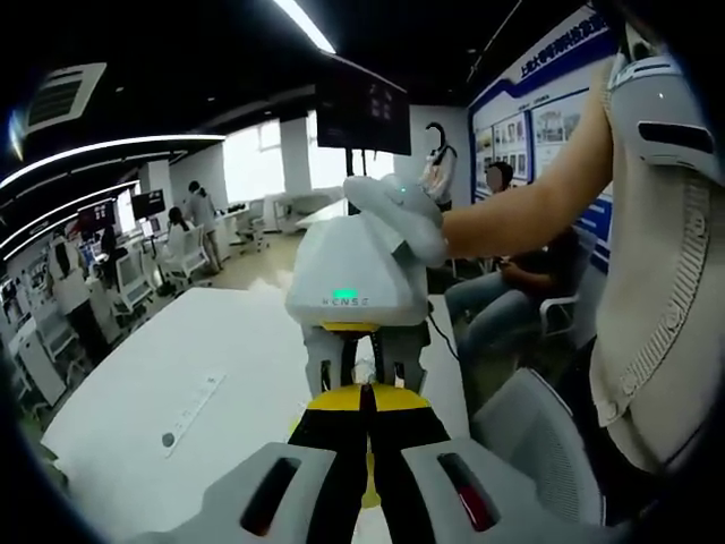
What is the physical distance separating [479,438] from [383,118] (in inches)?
42.29

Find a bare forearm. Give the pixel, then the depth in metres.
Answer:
(532, 210), 0.242 metres

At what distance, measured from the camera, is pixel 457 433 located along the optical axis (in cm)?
34.6

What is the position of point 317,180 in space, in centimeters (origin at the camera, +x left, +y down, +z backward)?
(102.1, -189.9, -466.3)

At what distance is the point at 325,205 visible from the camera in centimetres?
459.0

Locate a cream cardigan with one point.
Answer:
[663,295]

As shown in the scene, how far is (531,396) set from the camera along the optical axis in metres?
0.26

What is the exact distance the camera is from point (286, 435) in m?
0.36

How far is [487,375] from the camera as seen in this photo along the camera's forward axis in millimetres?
1299

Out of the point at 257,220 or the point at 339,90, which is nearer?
the point at 339,90

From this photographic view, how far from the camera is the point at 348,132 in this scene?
70.9 cm

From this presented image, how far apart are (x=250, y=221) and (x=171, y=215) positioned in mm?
2057

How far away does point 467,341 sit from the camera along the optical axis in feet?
3.89

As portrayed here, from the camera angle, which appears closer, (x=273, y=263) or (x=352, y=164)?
(x=352, y=164)

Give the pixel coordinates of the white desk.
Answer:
[193, 374]

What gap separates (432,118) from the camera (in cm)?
380.2

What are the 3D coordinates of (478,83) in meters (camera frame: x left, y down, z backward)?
(-1.763, -2.982, -2.593)

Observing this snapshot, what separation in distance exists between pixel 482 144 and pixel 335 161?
2.83 metres

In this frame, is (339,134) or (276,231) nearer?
(339,134)

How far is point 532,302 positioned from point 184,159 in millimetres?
7672
